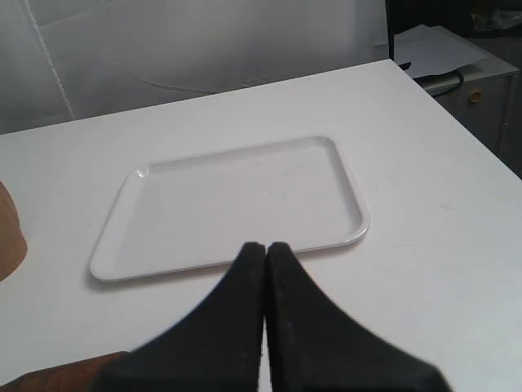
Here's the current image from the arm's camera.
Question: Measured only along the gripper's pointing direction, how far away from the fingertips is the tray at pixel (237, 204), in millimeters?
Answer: ~303mm

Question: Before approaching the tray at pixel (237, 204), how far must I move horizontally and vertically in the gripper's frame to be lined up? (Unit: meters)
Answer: Left: 0.022m; down: 0.106m

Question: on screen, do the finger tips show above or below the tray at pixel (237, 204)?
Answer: Below

